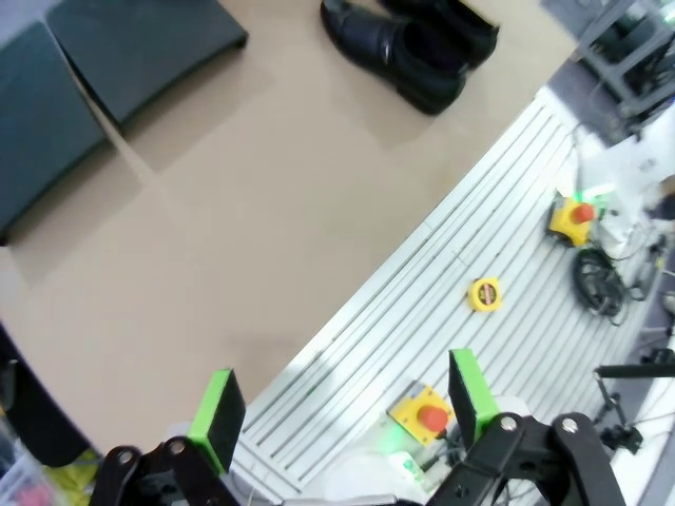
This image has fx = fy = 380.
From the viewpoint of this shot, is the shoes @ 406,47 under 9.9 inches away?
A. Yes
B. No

B. No

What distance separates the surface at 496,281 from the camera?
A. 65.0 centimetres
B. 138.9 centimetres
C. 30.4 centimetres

A. 65.0 centimetres

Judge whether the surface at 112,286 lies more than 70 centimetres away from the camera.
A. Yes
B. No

B. No

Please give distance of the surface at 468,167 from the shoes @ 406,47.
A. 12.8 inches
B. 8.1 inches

B. 8.1 inches

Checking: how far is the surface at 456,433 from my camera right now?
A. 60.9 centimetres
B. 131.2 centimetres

A. 60.9 centimetres

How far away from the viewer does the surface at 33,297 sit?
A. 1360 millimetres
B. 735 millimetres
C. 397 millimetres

C. 397 millimetres

